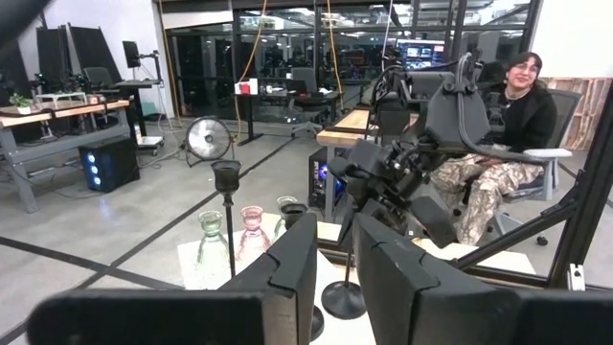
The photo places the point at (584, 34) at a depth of eleven feet.
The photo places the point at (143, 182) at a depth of eleven feet.
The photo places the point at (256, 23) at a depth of fifteen feet.
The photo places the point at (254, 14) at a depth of fifteen feet.
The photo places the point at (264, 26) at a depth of fifteen feet.
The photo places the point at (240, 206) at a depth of ten feet.
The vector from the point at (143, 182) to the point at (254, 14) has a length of ten feet.
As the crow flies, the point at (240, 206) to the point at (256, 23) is ten feet.
